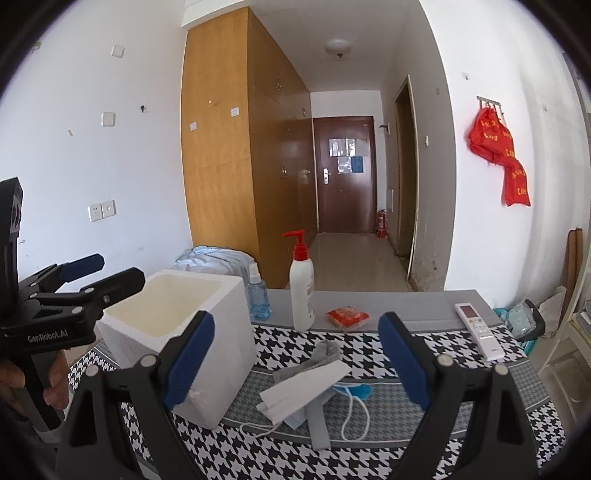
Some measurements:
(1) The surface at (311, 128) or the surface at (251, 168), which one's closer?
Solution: The surface at (251, 168), it seems.
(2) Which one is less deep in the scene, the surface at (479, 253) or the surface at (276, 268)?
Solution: Should be the surface at (479, 253).
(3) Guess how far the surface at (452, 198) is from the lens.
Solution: Around 108.3 cm.
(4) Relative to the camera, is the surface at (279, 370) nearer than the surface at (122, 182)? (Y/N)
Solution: Y
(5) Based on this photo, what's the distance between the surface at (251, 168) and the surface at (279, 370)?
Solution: Straight line: 130.9 cm.
